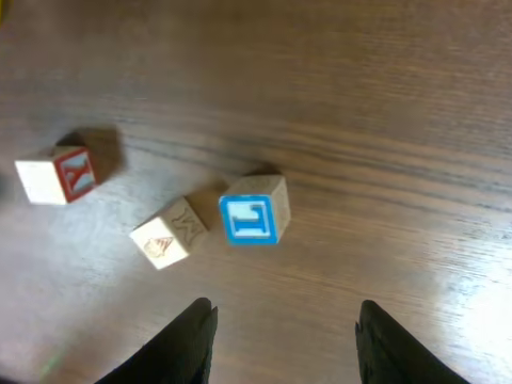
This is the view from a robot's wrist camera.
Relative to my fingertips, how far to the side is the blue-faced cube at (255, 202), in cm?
1.5 centimetres to the left
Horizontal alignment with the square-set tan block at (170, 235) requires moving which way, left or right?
left
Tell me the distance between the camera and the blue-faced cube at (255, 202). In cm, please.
roughly 18.2 centimetres
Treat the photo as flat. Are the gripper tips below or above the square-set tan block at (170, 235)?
below
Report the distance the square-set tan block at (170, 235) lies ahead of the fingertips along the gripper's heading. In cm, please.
roughly 10.9 centimetres
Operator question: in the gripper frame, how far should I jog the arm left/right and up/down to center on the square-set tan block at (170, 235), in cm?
7.0 centimetres to the left, then 4.2 centimetres down
